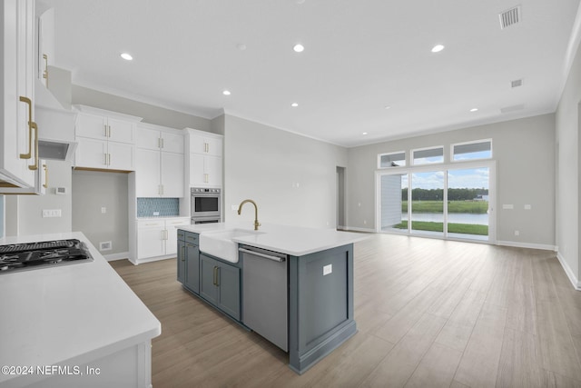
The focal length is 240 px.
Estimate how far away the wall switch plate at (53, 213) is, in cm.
357.0
